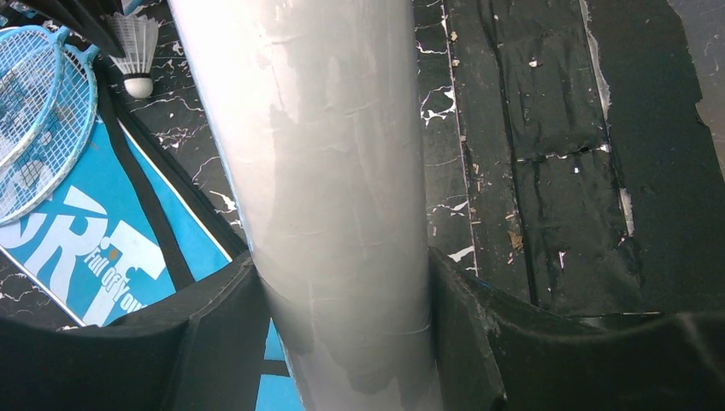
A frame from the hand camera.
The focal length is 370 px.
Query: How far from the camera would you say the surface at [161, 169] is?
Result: 36.7 centimeters
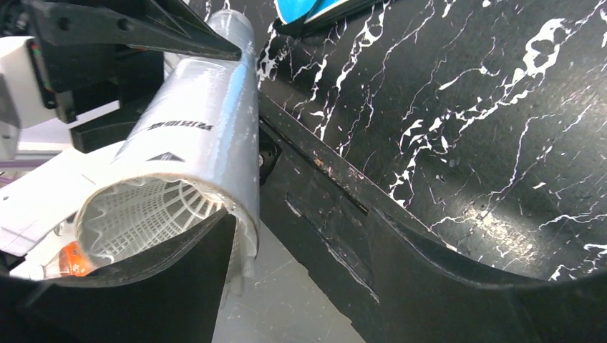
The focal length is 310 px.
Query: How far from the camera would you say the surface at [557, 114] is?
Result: 24.2 centimeters
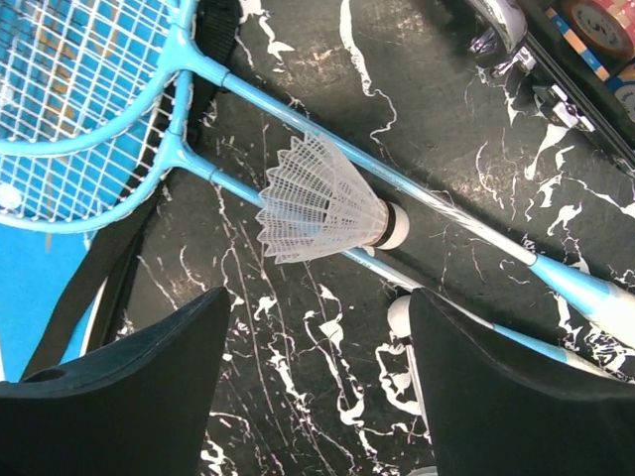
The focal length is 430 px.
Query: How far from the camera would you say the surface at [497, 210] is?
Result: 24.4 centimeters
